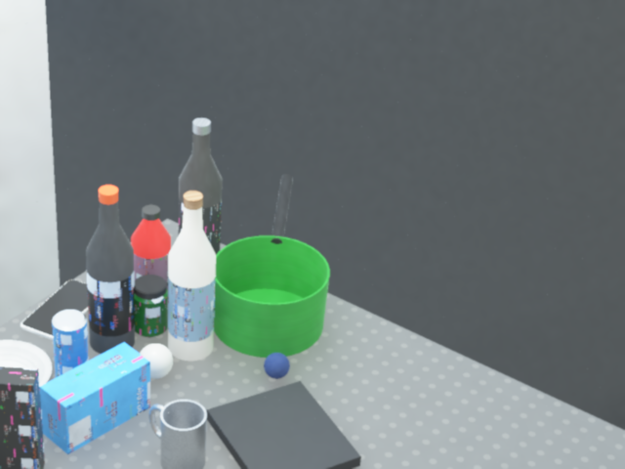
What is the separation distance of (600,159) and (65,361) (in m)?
2.760

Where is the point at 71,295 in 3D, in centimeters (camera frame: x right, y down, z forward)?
(-42.2, 10.7, 232.2)

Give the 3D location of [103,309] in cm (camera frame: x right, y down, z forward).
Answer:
(-34.0, 12.1, 215.2)

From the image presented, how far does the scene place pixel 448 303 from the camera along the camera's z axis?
146.16 inches

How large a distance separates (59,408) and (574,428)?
816 millimetres

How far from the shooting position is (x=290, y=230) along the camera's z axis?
13.022ft

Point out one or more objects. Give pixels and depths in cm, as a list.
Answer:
- bottle [110,278]: 211.8 cm

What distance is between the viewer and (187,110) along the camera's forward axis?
454.1 cm

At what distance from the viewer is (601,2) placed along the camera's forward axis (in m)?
5.549

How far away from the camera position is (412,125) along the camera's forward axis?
14.949 feet

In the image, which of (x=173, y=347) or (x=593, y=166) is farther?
(x=593, y=166)

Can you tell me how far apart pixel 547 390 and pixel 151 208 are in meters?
1.547

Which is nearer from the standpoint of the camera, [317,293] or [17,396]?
[17,396]

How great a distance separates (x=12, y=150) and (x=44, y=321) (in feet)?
1.563

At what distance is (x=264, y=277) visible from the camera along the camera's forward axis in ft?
7.772

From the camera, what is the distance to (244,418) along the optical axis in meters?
2.066

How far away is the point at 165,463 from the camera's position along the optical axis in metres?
1.979

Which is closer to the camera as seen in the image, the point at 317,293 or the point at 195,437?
the point at 195,437
